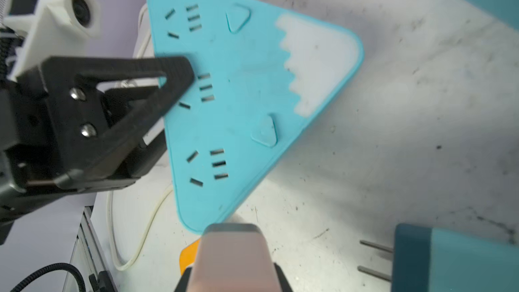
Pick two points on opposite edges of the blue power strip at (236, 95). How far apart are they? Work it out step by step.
Real span ~ 9.5 cm
Edges: (175, 105), (349, 79)
Span in the image = sqrt((349 - 175)**2 + (105 - 79)**2) = 176 px
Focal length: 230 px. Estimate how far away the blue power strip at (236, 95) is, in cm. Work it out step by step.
Distance from the camera = focal length * real span / span in the image = 230 * 9.5 / 176 = 12.4 cm
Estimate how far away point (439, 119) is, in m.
0.119
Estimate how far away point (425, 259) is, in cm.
9.5
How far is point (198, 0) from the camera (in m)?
0.138
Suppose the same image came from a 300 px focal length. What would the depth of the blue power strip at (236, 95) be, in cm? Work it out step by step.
Distance from the camera = focal length * real span / span in the image = 300 * 9.5 / 176 = 16.2 cm
